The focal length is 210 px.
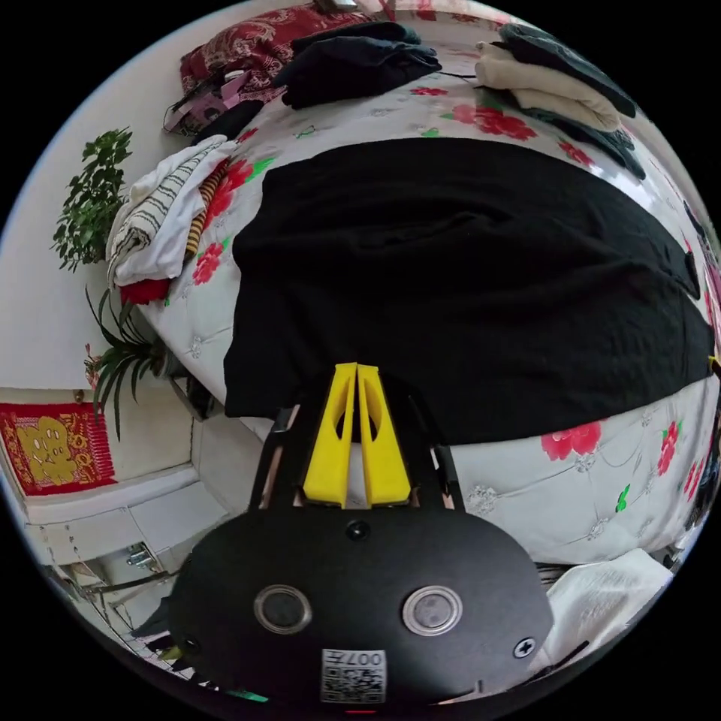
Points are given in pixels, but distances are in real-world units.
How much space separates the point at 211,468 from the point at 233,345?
1.773m

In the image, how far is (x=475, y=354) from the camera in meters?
0.151

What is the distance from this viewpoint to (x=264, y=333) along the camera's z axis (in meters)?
0.206

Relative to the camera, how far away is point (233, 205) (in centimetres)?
24.7

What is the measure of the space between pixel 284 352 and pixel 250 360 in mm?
42

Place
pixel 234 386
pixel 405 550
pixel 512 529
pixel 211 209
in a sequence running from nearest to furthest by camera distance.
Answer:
pixel 405 550, pixel 512 529, pixel 234 386, pixel 211 209

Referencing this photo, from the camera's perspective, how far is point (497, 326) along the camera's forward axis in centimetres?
15.0

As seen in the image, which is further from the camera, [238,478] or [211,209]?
[238,478]

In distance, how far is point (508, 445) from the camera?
0.137 metres

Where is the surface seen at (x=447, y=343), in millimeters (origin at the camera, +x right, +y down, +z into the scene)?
(67, -18, 159)

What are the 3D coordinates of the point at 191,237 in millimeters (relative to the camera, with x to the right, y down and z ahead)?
(-286, -213, 243)

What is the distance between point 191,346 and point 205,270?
116 millimetres

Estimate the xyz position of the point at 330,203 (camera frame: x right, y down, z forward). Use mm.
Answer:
(-35, -170, 183)

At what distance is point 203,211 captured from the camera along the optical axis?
0.821 feet

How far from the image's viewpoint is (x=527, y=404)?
135 millimetres

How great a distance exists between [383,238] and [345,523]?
0.198 meters

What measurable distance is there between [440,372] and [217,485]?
195.3cm

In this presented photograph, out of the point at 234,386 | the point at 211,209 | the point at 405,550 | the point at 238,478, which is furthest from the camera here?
the point at 238,478

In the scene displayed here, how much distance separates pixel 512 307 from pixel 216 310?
1.049ft

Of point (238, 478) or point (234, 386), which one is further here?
point (238, 478)

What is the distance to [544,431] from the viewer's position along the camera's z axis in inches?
5.00

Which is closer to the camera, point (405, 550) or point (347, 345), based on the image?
point (405, 550)

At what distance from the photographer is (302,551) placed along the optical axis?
0.130 feet
